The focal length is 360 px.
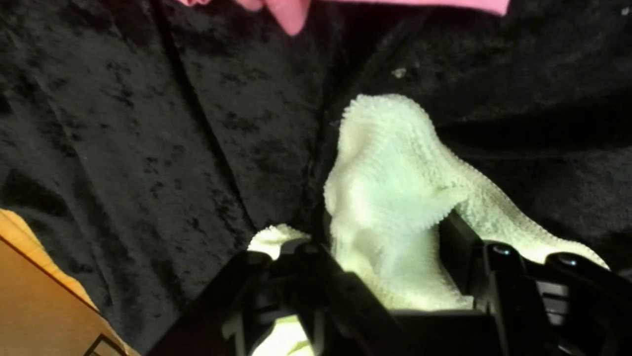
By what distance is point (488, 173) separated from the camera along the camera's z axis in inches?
5.99

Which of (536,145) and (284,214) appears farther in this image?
(284,214)

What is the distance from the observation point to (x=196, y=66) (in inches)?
6.32

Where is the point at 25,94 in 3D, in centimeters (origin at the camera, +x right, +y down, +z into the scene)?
(-14.6, -4.3, 18.2)

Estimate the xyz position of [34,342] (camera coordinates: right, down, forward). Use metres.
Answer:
(-0.177, 0.102, 0.227)

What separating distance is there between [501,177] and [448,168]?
3.1cm

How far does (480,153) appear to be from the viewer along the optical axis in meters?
0.152

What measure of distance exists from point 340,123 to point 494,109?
0.062 meters

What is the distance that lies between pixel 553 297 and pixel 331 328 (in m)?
0.071

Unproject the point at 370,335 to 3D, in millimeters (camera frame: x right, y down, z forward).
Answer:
(11, 33, 77)

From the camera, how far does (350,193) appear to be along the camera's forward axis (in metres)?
0.139

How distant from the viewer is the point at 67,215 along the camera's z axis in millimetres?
215

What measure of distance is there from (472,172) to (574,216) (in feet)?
0.179

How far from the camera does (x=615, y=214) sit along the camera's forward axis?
6.00 inches

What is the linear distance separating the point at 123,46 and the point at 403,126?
0.418 ft

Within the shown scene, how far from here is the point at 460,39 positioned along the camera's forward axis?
0.448ft

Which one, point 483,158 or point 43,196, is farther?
point 43,196

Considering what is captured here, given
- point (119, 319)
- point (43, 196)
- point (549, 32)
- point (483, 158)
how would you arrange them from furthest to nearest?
point (119, 319)
point (43, 196)
point (483, 158)
point (549, 32)

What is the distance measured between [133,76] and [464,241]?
0.161m

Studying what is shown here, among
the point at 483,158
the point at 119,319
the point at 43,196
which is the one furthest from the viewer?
the point at 119,319

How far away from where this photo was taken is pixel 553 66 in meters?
0.134

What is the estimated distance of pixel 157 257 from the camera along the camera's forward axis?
222mm
